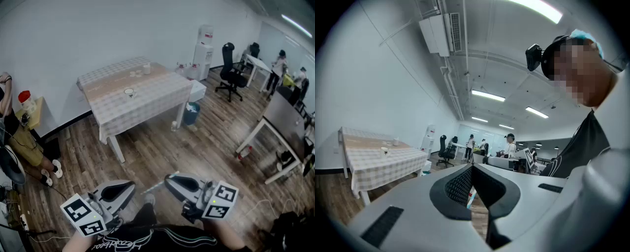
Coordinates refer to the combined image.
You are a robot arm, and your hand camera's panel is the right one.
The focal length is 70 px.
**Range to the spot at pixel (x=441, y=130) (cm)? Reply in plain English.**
From the lens, the spot at pixel (x=441, y=130) is about 362.9 cm away.

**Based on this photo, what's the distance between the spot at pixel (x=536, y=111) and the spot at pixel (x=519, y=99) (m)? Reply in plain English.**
The Euclidean distance from the spot at pixel (x=536, y=111) to the spot at pixel (x=519, y=99) measures 1.186 m.

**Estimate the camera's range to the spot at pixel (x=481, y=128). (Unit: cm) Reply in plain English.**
The spot at pixel (x=481, y=128) lies at roughly 555.5 cm from the camera.

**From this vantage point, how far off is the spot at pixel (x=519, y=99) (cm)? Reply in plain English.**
In this image, the depth of the spot at pixel (x=519, y=99) is roughly 321.4 cm.

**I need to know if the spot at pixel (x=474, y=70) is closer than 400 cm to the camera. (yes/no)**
Yes

